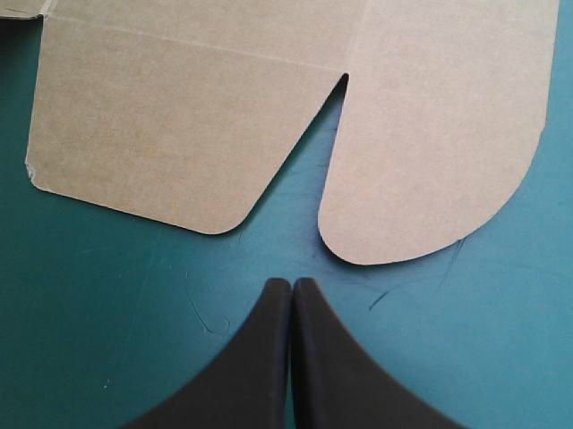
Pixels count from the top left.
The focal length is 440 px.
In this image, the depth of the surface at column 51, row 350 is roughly 20.1 centimetres.
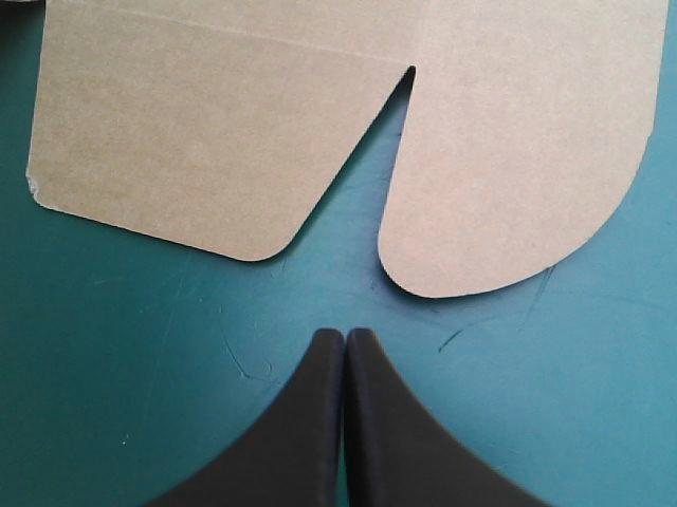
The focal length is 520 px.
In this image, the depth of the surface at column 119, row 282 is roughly 21.0 centimetres.
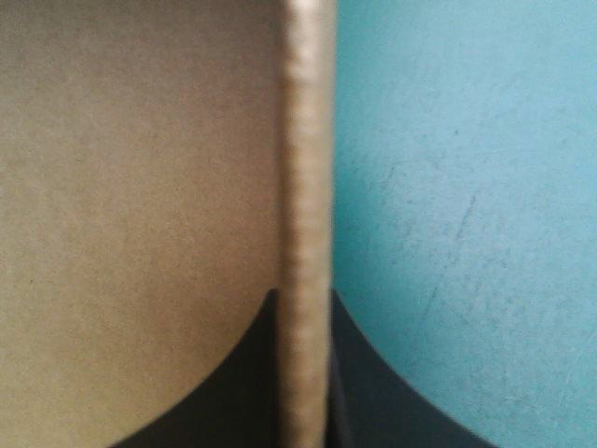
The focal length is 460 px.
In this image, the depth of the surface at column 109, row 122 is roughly 15.7 centimetres.
